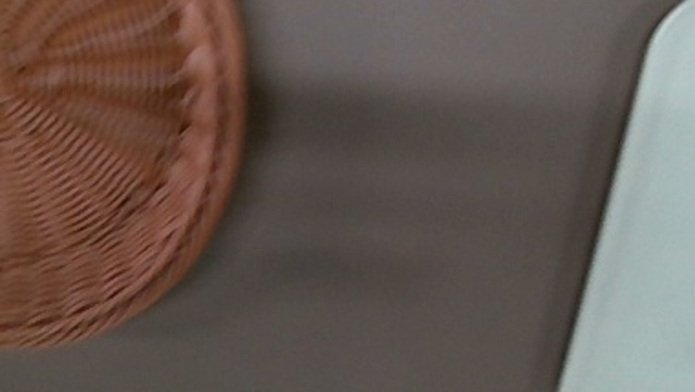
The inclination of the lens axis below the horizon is 71°.
